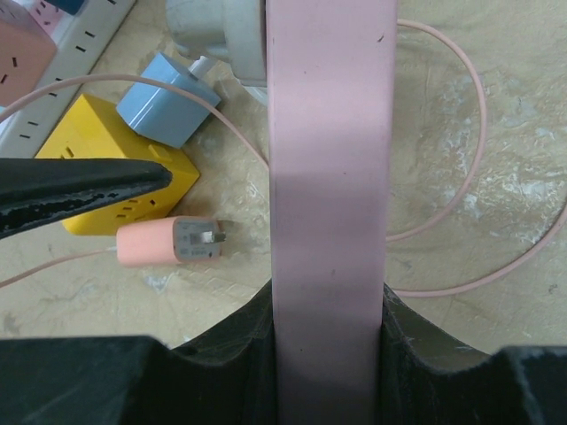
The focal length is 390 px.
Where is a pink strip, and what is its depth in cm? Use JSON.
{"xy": [331, 35], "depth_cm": 7.9}
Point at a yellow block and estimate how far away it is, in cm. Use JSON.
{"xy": [91, 135], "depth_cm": 20.9}
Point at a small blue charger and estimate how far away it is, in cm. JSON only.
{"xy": [164, 117], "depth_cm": 21.9}
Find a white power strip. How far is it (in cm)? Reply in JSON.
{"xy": [81, 33], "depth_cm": 27.2}
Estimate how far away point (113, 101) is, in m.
0.288
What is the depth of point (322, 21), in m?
0.078
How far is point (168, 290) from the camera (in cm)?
26.1
